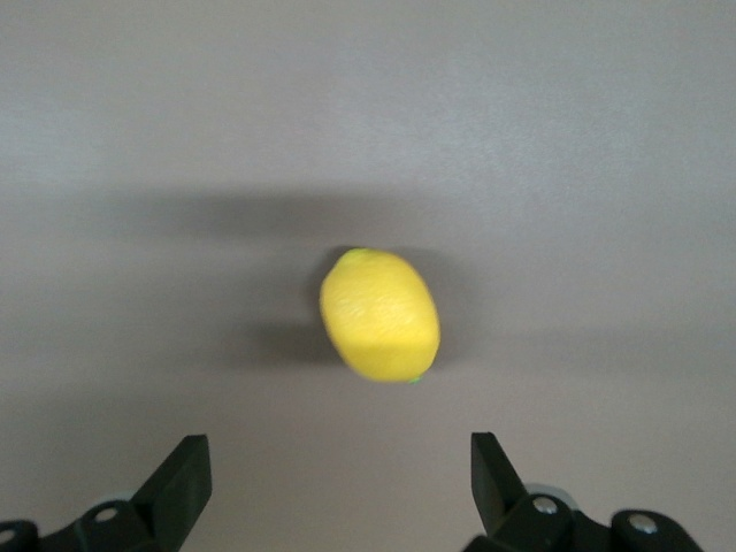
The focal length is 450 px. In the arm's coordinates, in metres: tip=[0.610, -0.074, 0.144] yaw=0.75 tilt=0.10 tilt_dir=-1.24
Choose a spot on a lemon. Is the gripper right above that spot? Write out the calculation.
Lemon: at (381, 314)
Where the gripper would land: (356, 352)
Error right in the picture: about 0.015 m
Error up in the picture: about 0.023 m
Picture right, in the arm's axes = (cos(yaw), sin(yaw)) = (cos(0.75), sin(0.75)) = (0.732, 0.682)
Picture up, in the arm's axes = (-sin(yaw), cos(yaw)) = (-0.682, 0.732)
Move = error right * picture right + error up * picture up = 0.015 * (0.732, 0.682) + 0.023 * (-0.682, 0.732) = (-0.005, 0.027) m
Target = tip + move = (0.610, -0.074) + (-0.005, 0.027) = (0.605, -0.047) m
Length of the move = sqrt((-0.005)^2 + 0.027^2) = 0.027 m
Lined up (within 0.02 m)? 0.027 >= 0.02, so no
